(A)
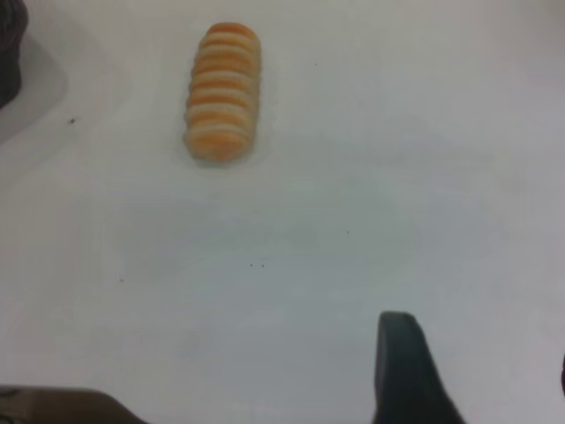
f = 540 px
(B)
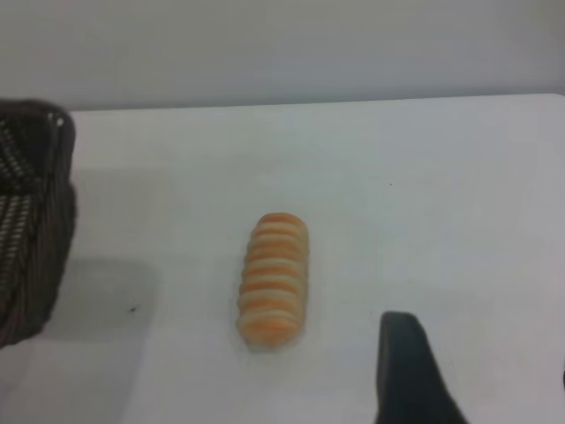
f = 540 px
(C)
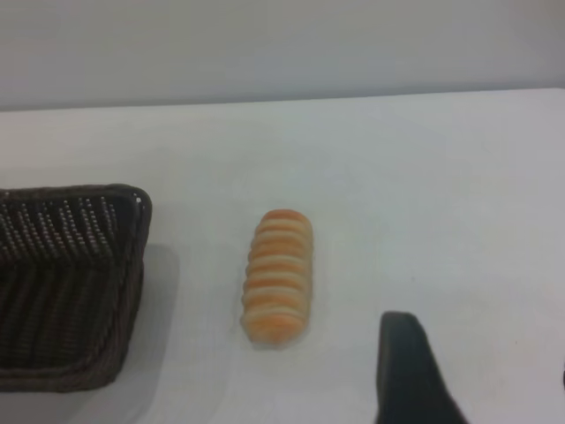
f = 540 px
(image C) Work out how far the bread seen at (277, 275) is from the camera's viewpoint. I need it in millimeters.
Approx. 495 mm
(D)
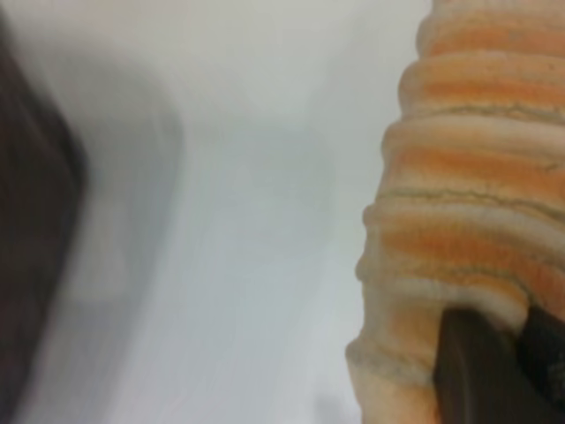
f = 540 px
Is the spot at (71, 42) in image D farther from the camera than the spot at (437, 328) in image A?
Nope
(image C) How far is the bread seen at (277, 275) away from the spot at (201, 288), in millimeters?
Approx. 93 mm
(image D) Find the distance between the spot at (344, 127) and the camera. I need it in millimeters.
Approx. 222 mm
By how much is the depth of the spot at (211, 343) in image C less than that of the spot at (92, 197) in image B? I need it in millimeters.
150 mm
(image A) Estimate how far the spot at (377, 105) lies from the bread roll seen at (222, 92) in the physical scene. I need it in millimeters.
Approx. 150 mm
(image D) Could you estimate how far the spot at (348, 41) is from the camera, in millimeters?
Approx. 221 mm
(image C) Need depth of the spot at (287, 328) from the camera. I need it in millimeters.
Approx. 469 mm
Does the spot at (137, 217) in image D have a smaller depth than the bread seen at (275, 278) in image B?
Yep
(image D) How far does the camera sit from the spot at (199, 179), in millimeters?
Approx. 233 mm
